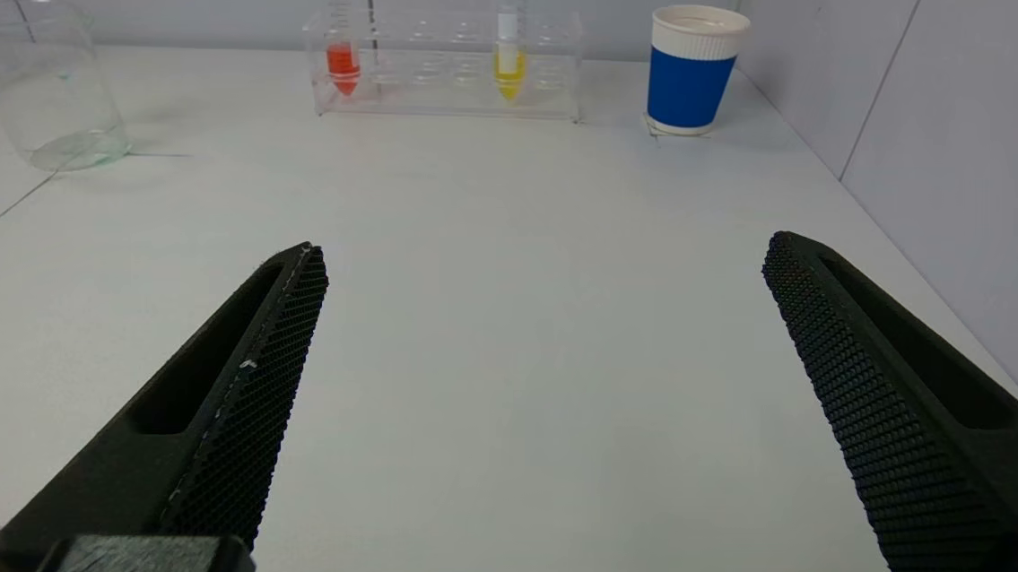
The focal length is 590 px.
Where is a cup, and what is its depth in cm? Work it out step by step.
Location: (689, 94)
Edge pixels: (694, 135), (701, 6)
Size in the image = √((701 - 694)² + (135 - 6)²) = 129 px
True size ≈ 11.1 cm
Distance from the camera = focal length · true size / size in the image = 590 · 11.1 / 129 = 50.8 cm
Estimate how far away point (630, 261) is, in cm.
36.3
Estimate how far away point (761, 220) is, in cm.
40.5
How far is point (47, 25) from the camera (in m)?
0.385
